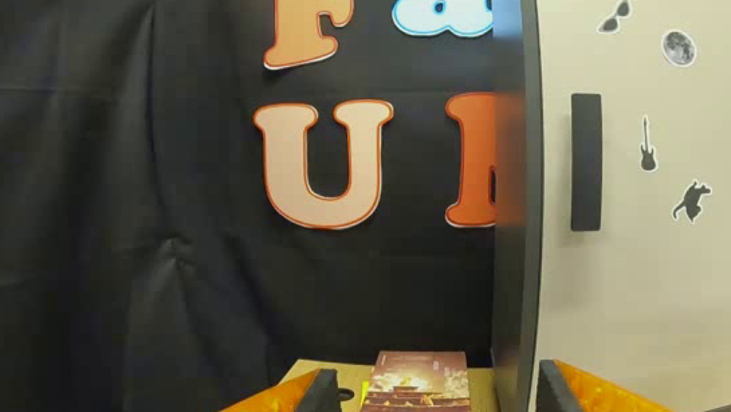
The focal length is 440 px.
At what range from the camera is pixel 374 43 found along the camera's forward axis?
92.1cm

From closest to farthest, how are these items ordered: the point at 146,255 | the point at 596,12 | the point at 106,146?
the point at 596,12
the point at 106,146
the point at 146,255

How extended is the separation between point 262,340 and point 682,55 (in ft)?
3.777

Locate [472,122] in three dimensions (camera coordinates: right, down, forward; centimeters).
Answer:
(22.0, -19.7, 87.0)

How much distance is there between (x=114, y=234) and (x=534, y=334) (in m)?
0.873

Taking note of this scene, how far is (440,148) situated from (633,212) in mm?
550

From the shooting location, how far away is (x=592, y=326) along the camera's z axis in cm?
41.2

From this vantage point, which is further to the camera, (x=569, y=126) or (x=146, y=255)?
(x=146, y=255)

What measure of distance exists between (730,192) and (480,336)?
696 mm

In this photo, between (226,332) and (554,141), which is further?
(226,332)

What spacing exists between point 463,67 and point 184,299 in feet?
2.988

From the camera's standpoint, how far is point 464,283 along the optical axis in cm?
92.2

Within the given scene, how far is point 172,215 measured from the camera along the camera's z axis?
39.57 inches

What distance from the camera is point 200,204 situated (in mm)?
1032

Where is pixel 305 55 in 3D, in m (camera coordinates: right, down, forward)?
(-0.152, -0.391, 0.953)

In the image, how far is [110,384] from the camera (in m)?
0.779

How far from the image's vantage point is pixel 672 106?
35.0 centimetres

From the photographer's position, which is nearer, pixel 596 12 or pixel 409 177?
pixel 596 12

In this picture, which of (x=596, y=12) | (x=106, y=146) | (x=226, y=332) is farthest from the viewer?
(x=226, y=332)

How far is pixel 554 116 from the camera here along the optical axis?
0.386 meters

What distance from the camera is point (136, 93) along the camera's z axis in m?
0.914

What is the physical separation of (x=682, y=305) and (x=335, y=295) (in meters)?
0.766

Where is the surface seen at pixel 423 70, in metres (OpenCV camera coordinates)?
(0.119, -0.334, 0.898)
